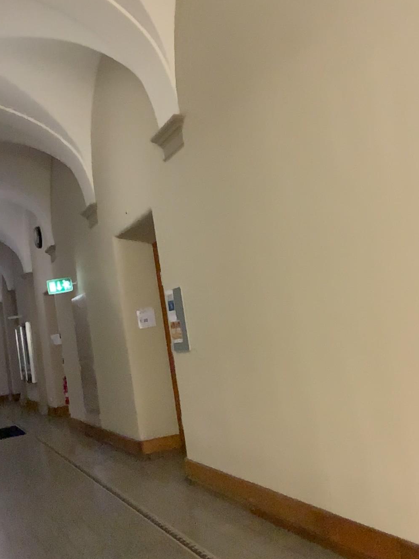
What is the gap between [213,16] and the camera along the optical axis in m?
4.87

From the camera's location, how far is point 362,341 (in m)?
3.64

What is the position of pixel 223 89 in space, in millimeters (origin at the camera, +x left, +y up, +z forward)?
(-100, 1392, 4846)

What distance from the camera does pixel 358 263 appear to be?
357cm

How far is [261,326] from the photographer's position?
472 centimetres

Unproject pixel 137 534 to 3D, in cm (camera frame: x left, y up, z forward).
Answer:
(51, -183, 493)

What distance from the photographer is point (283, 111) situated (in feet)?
13.5

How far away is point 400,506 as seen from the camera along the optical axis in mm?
3490

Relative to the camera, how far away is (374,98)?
10.8ft

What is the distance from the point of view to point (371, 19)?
322cm

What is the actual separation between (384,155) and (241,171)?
1579mm

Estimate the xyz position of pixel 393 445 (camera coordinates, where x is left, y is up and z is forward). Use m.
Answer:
(-0.95, -0.86, 3.48)

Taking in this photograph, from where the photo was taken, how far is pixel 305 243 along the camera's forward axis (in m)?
4.05
